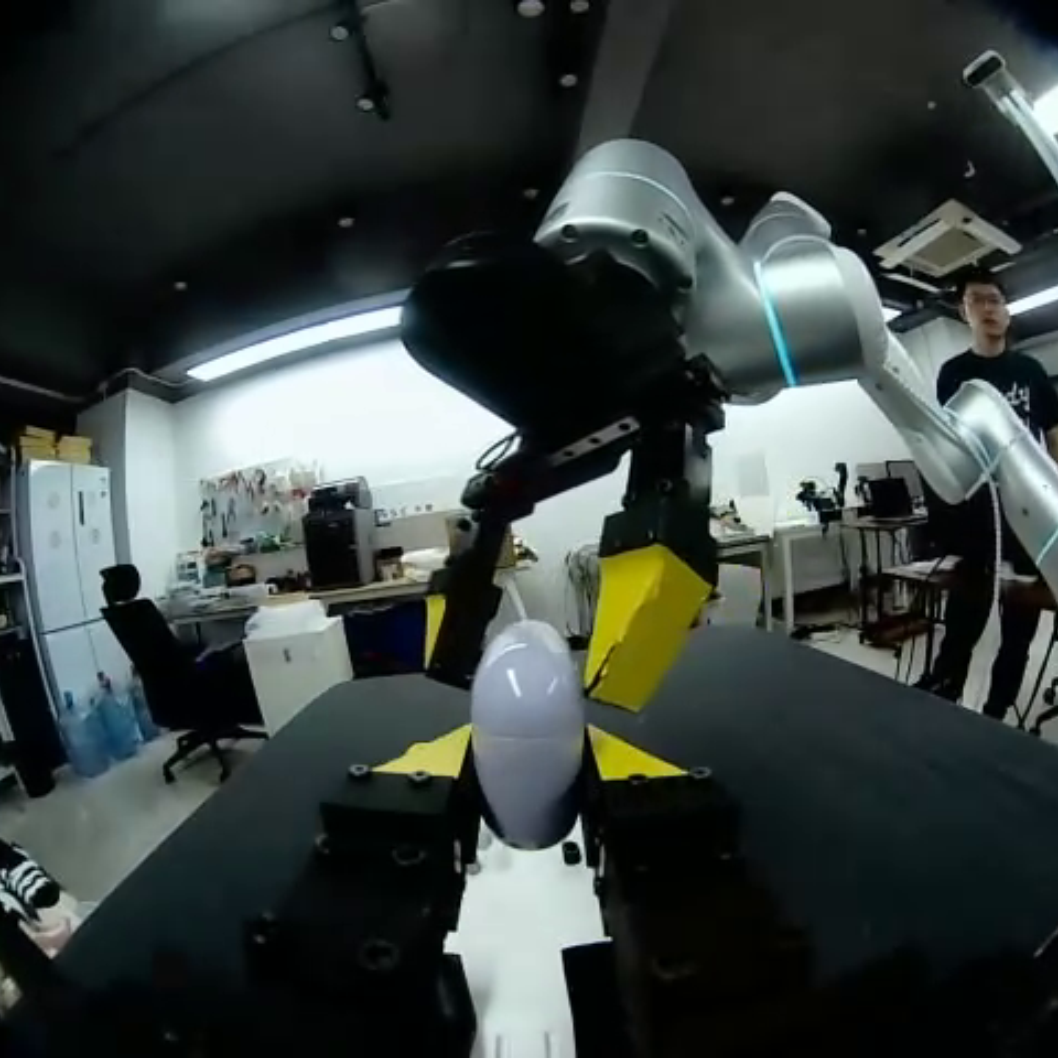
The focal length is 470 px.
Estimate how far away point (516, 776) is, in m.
0.086
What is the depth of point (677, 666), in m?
0.575
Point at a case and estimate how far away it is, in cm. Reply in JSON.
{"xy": [527, 724], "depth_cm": 8.7}
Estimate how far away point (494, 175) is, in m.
2.253
